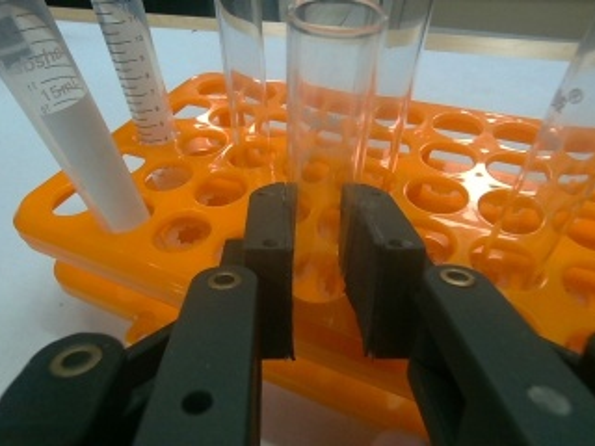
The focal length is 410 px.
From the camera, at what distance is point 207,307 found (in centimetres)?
6.6

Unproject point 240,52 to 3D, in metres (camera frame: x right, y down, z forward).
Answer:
(-0.019, -0.055, 0.131)

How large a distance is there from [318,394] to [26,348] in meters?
0.116

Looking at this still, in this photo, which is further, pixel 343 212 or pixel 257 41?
pixel 257 41

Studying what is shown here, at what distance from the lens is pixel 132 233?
12.3 cm

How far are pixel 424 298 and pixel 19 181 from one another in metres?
0.246

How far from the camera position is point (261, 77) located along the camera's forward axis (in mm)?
137

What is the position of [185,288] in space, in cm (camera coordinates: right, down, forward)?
(-3.1, 1.8, 10.9)

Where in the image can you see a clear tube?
(331, 91)

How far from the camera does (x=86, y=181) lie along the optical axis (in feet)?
0.359

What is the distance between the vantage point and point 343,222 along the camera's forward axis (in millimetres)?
87

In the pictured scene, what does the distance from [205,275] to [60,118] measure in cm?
5.8

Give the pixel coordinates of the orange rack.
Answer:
[545, 233]

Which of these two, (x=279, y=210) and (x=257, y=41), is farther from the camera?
(x=257, y=41)

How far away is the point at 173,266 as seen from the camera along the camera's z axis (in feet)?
0.369

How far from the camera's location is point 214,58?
349mm

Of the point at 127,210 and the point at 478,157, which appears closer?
the point at 127,210

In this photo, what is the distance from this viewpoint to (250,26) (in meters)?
0.126

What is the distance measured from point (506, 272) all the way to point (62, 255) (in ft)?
0.432
